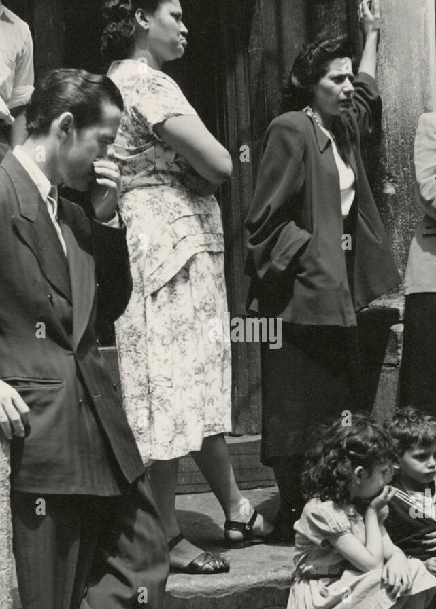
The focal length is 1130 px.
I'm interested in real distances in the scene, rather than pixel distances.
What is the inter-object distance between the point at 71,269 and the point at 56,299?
104mm

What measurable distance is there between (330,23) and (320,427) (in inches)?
86.3

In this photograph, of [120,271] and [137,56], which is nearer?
[120,271]

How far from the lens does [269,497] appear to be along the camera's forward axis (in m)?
5.38

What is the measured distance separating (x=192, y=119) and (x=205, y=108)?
194 cm

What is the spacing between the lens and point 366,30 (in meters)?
5.30

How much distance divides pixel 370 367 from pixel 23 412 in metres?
2.42

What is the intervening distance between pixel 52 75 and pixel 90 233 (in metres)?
0.48

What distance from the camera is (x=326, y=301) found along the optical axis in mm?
4529

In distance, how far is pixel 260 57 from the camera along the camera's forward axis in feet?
19.1

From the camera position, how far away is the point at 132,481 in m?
3.27

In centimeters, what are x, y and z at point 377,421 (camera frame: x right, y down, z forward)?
(69, 51, 487)

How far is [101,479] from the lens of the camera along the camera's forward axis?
3.23 m

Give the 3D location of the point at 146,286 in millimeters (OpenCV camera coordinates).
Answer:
(-258, -66, 4098)

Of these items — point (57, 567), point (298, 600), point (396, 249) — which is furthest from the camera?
point (396, 249)

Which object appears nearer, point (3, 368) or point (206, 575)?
point (3, 368)

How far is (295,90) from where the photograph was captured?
4828 mm

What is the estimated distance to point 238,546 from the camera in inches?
179

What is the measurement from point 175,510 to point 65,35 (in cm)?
251

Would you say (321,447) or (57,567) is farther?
(321,447)

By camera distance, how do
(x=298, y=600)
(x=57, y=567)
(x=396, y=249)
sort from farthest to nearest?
(x=396, y=249)
(x=298, y=600)
(x=57, y=567)

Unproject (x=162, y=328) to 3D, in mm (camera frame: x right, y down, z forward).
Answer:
(-199, 89, 4097)

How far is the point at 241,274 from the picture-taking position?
592 cm
